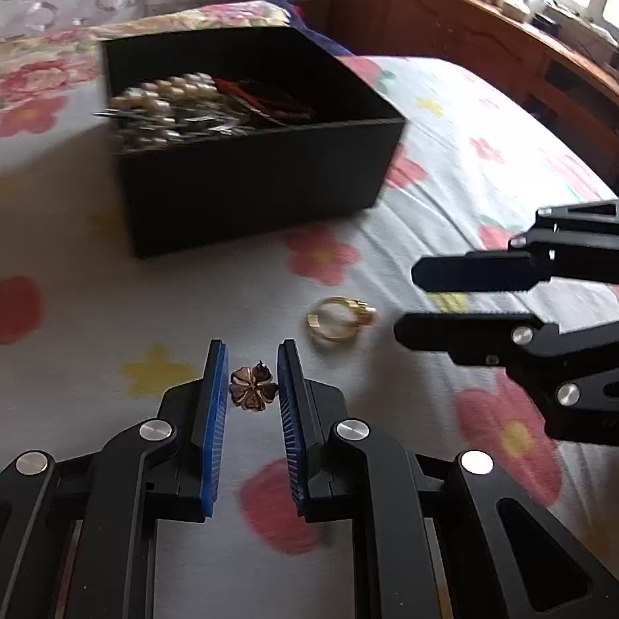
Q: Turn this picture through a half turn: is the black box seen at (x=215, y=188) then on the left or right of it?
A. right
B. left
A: A. right
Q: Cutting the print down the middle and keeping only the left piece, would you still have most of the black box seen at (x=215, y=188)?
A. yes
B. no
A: A. yes
